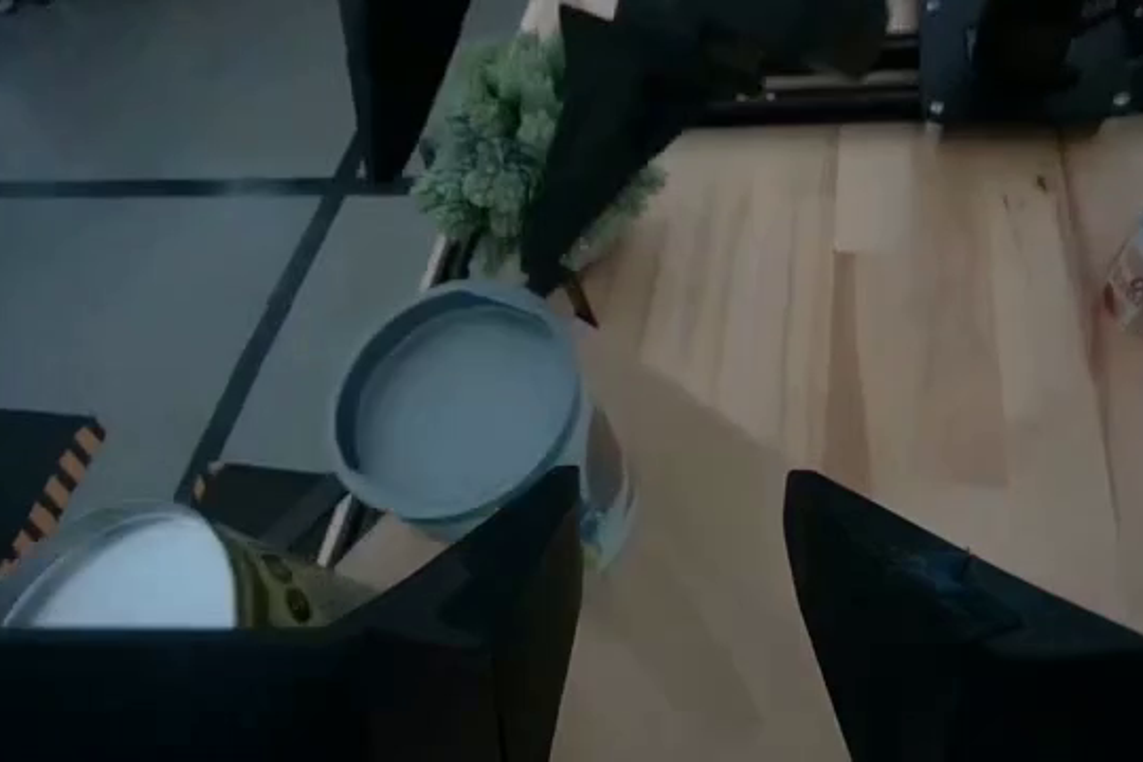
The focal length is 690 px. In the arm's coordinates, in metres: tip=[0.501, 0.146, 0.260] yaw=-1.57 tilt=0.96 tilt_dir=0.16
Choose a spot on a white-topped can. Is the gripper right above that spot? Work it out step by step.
White-topped can: pixel (125, 576)
Where the gripper would land: (754, 663)
Offset right in the picture: about -0.125 m
Offset up in the picture: about 0.002 m
Picture right, in the arm's axes = (cos(yaw), sin(yaw)) = (cos(-1.57), sin(-1.57)) = (0.001, -1.000)
Picture up, in the arm's axes = (-sin(yaw), cos(yaw)) = (1.000, 0.001)
Move = offset right * picture right + offset up * picture up = -0.125 * (0.001, -1.000) + 0.002 * (1.000, 0.001) = (0.002, 0.125) m
Goal = tip + move = (0.501, 0.146) + (0.002, 0.125) = (0.503, 0.271) m
Length of the move = sqrt(0.002^2 + 0.125^2) = 0.125 m
Lined up (within 0.02 m)? 0.125 >= 0.02, so no
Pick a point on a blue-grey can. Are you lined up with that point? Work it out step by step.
Blue-grey can: pixel (464, 403)
Where the gripper would land: (754, 663)
Offset right in the picture: about -0.059 m
Offset up in the picture: about 0.044 m
Picture right, in the arm's axes = (cos(yaw), sin(yaw)) = (cos(-1.57), sin(-1.57)) = (0.001, -1.000)
Picture up, in the arm's axes = (-sin(yaw), cos(yaw)) = (1.000, 0.001)
Move = offset right * picture right + offset up * picture up = -0.059 * (0.001, -1.000) + 0.044 * (1.000, 0.001) = (0.044, 0.059) m
Goal = tip + move = (0.501, 0.146) + (0.044, 0.059) = (0.545, 0.205) m
Length of the move = sqrt(0.044^2 + 0.059^2) = 0.074 m
Lined up (within 0.02 m)? 0.074 >= 0.02, so no
